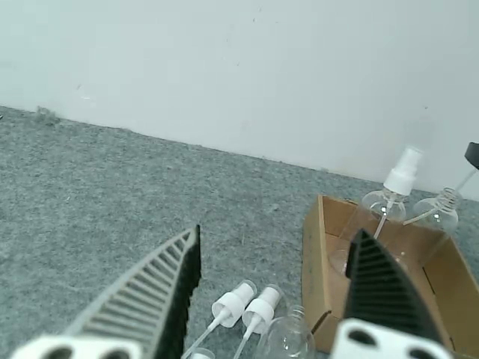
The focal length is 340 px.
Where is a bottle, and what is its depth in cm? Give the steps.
Location: (379, 213)
Edge pixels: (361, 199), (400, 226)
Apparent size = √((400 - 361)² + (226 - 199)²) = 47 px
Real size ≈ 5.9 cm
Depth = focal length × real size / apparent size = 340 × 5.9 / 47 = 42.7 cm
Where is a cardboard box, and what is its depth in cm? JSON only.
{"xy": [446, 284], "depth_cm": 40.5}
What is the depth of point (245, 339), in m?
0.311
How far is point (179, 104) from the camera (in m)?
0.588
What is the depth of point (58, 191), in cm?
43.7
